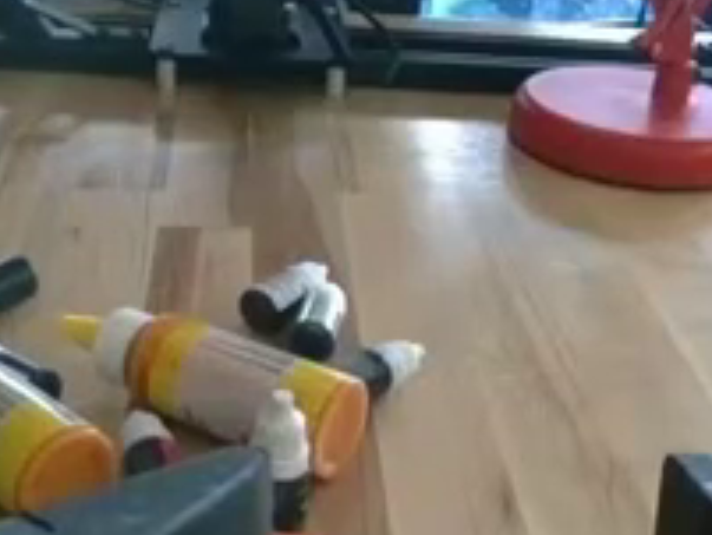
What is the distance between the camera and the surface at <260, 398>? 376 mm.
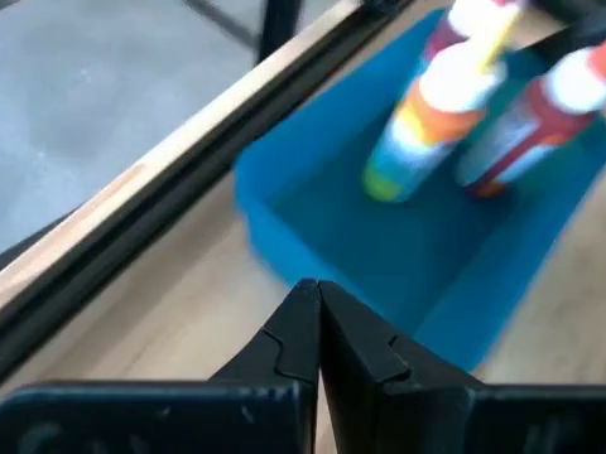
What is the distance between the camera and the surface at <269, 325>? 77 mm.
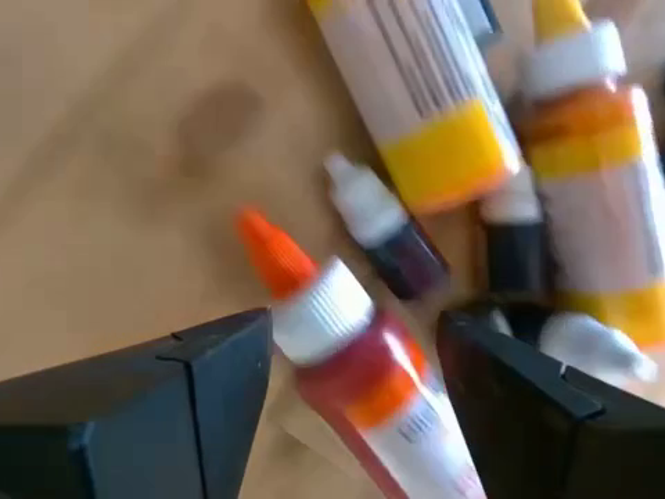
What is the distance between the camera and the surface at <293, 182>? 132 mm.
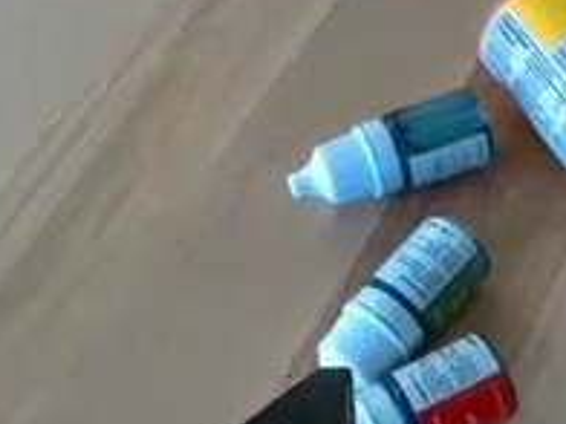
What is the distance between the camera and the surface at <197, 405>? 208 mm.
